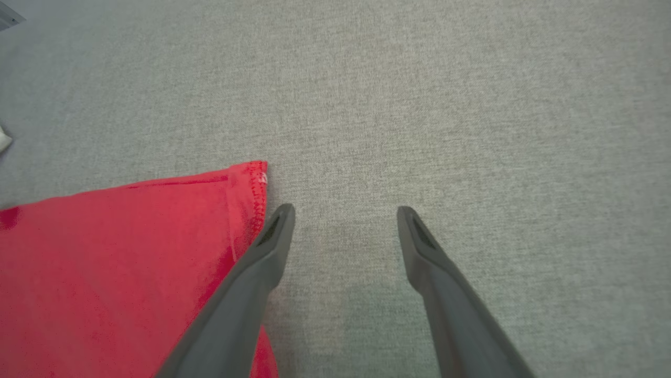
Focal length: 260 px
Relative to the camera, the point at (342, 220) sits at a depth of 13 centimetres.
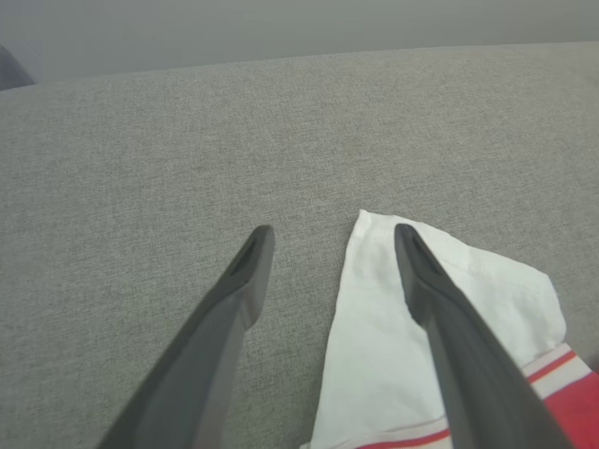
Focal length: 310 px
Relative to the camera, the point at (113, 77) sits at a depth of 24 centimetres.
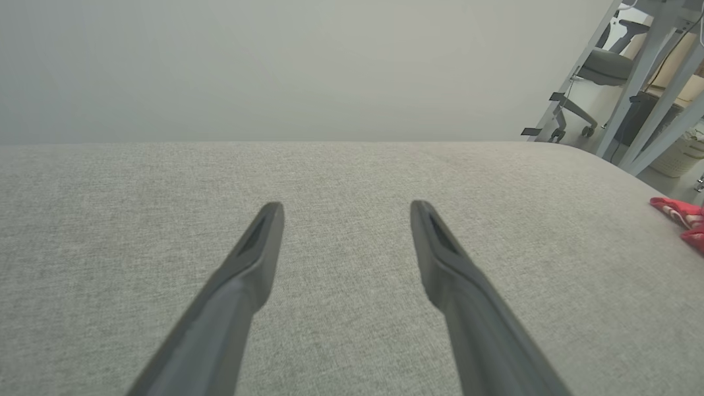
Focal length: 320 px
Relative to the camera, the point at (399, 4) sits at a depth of 48 centimetres.
